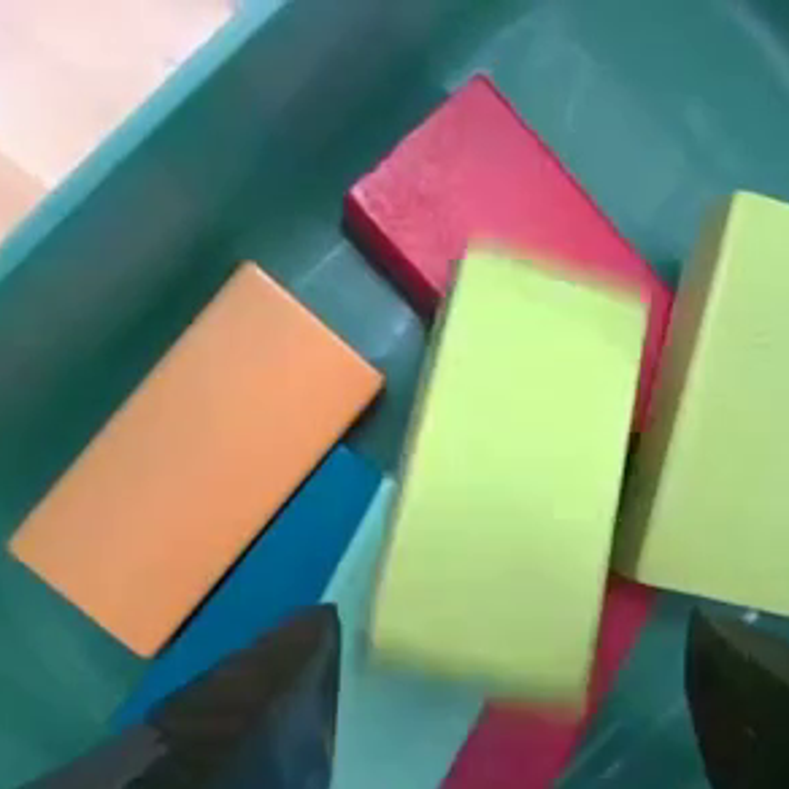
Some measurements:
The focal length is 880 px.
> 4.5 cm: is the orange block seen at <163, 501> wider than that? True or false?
False.
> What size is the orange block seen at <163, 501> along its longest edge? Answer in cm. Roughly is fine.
6 cm.
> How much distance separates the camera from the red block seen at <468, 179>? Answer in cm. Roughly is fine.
14 cm.
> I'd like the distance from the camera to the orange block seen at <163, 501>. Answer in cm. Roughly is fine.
14 cm.
